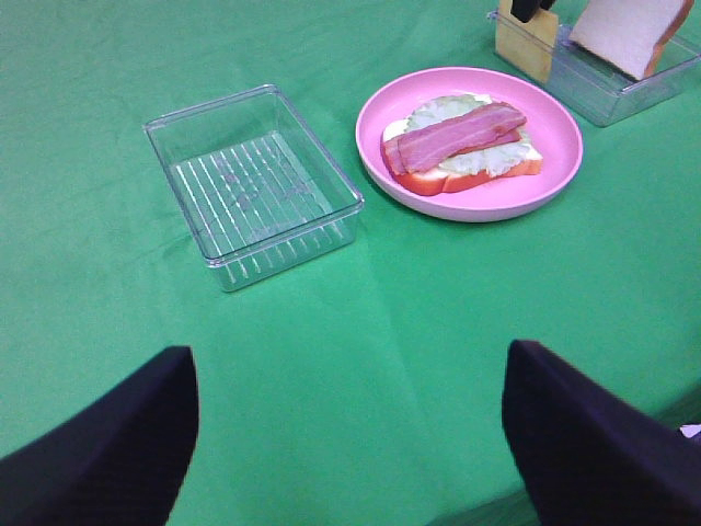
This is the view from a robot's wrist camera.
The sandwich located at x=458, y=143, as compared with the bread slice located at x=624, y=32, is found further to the left in the image.
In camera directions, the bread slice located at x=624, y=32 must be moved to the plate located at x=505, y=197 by 6.4 inches left, 7.5 inches down and 4.4 inches back.
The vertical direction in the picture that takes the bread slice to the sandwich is down.
